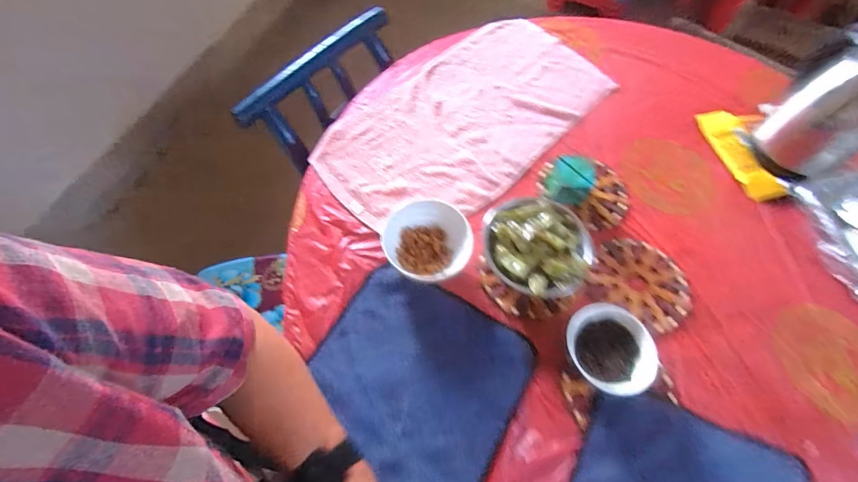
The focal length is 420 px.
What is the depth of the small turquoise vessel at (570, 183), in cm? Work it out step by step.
Edge pixels: (544, 180), (596, 180)
True span: about 9.2 cm
Apparent span = 596 - 544 = 52 px
Distance = focal length * true span / apparent span = 420 * 9.2 / 52 = 74.3 cm
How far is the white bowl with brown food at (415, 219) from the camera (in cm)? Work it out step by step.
Edge pixels: (379, 239), (474, 240)
True span: about 15.4 cm
Apparent span = sqrt((474 - 379)^2 + (240 - 239)^2) = 95 px
Distance = focal length * true span / apparent span = 420 * 15.4 / 95 = 68.1 cm
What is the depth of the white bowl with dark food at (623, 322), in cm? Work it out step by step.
Edge pixels: (566, 349), (657, 349)
True span: about 13.2 cm
Apparent span = 657 - 566 = 91 px
Distance = focal length * true span / apparent span = 420 * 13.2 / 91 = 60.9 cm
